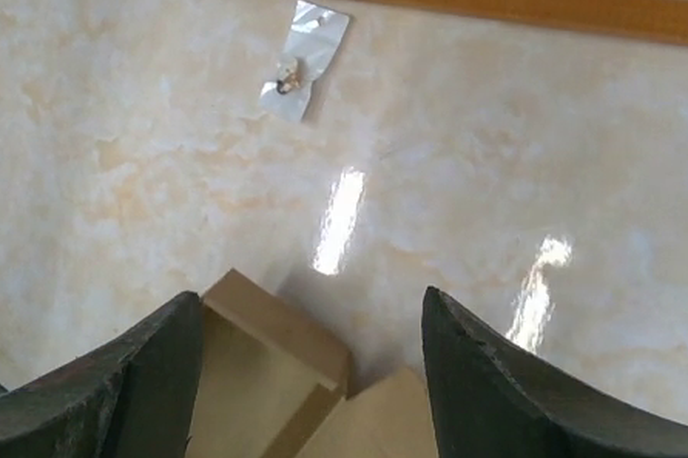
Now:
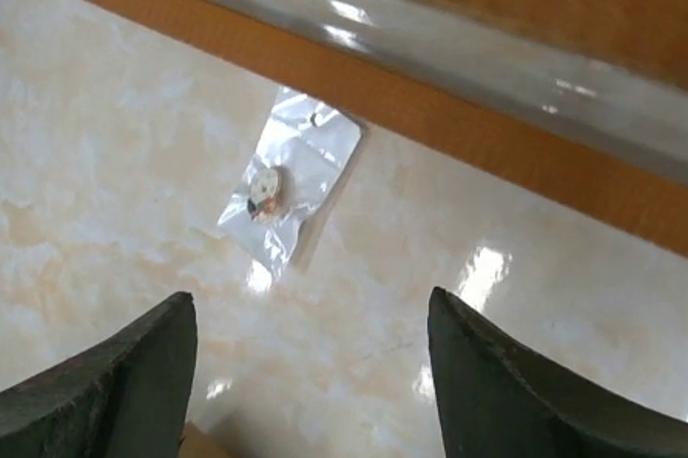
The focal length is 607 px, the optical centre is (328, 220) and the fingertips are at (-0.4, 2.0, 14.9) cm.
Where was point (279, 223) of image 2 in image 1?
[297, 94]
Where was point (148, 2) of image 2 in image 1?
out of view
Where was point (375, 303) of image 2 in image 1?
[364, 132]
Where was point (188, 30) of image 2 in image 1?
out of view
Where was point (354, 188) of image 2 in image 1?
[345, 58]
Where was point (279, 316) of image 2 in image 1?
[299, 164]
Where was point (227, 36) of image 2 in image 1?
out of view
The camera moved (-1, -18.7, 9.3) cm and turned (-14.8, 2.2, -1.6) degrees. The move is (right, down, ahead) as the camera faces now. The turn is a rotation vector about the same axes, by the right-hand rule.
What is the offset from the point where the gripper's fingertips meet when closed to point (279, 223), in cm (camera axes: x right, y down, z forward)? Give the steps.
In image 1: (297, 94)
Lens distortion: small
With the camera's turn undone = (297, 94) rotated by (14.8, -2.2, 1.6) degrees = (276, -85)
Disparity in y = -85 - 223 = -308 px
Pixels from centre = -85 - 220 = -305 px
Depth = (focal length * move down - pixels from centre * move ahead) / disparity = (607 * (-18.7) - (-305) * 9.3) / (-308) = (-11350.9 - (-2836.5)) / (-308) = -8514.4 / (-308) = 27.6 cm
Right of the camera = (x - centre x) * depth / focal length = (279 - 328) * 27.6 / 607 = -2.2 cm
Down from the camera = (y - centre y) * depth / focal length = (223 - 220) * 27.6 / 607 = 0.1 cm
From the fingertips = (right, down, depth) - fingertips = (-2.2, 0.1, 27.6) - (-0.4, 2.0, 14.9) = (-1.8, -1.9, 12.7) cm
Would the fingertips close on that exact spot? no
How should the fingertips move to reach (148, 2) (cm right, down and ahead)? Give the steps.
In image 1: out of view, so can't triangulate
Estimated depth ≈ 26.2 cm
Right of the camera = (x - centre x) * depth / focal length = (148 - 328) * 26.2 / 607 = -7.8 cm
Down from the camera = (y - centre y) * depth / focal length = (2 - 220) * 26.2 / 607 = -9.4 cm
From the fingertips = (right, down, depth) - fingertips = (-7.8, -9.4, 26.2) - (-0.4, 2.0, 14.9) = (-7.4, -11.4, 11.3) cm
Would the fingertips close on that exact spot? no
